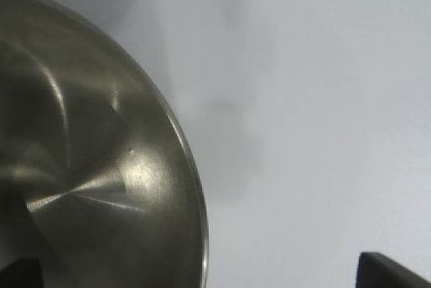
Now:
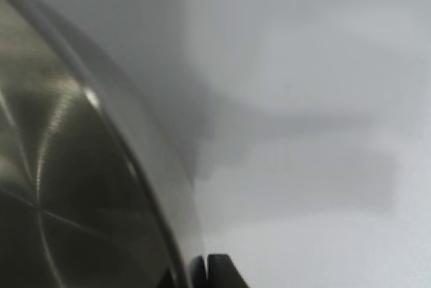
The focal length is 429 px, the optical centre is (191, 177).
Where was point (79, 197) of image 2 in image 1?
[18, 177]
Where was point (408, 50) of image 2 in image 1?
[204, 64]
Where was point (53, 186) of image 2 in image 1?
[0, 173]
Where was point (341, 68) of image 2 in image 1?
[170, 79]
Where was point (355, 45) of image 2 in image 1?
[175, 65]
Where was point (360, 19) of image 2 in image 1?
[174, 50]
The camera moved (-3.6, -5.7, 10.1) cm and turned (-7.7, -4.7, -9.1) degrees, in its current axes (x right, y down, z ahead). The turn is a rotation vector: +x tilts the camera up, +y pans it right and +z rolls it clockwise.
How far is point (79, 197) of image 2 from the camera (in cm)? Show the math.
In image 1: (18, 177)
Lens distortion: small
With the camera's turn undone = (18, 177) rotated by (7.7, 4.7, 9.1) degrees = (62, 96)
Parallax in y = 96 - 197 = -101 px
Pixels from centre = 96 - 177 = -81 px
Depth = (focal length × move down - pixels from centre × move ahead) / parallax = (429 × (-5.7) - (-81) × 10.1) / (-101) = (-2445.3 - (-818.1)) / (-101) = -1627.2 / (-101) = 16.1 cm
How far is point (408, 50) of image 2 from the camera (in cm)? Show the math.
In image 1: (204, 64)
Lens distortion: small
With the camera's turn undone = (204, 64) rotated by (7.7, 4.7, 9.1) degrees = (264, 5)
Parallax in x = 264 - 408 = -144 px
Pixels from centre = 264 - 191 = 73 px
Depth = (focal length × move right - pixels from centre × move ahead) / parallax = (429 × (-3.6) - 73 × 10.1) / (-144) = (-1544.4 - 737.3) / (-144) = -2281.7 / (-144) = 15.8 cm
